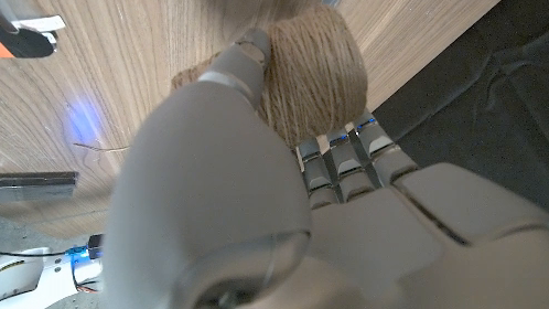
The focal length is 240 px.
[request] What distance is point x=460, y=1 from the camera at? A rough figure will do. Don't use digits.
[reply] Thirty centimetres.
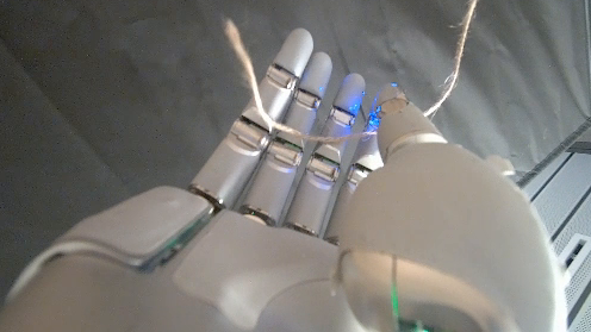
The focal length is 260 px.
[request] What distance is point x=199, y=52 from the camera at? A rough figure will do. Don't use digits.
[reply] Thirty-eight centimetres.
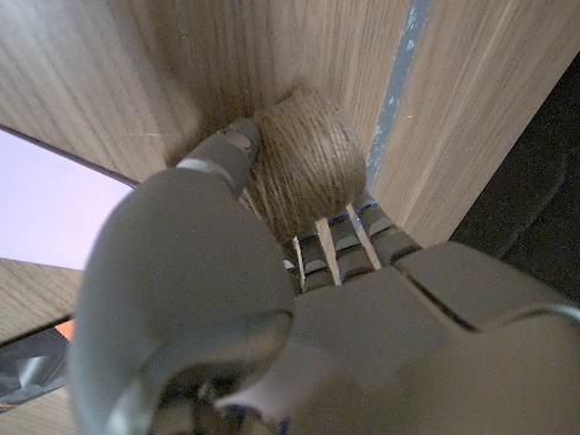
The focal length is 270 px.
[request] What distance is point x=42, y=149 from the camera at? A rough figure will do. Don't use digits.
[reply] Thirteen centimetres.
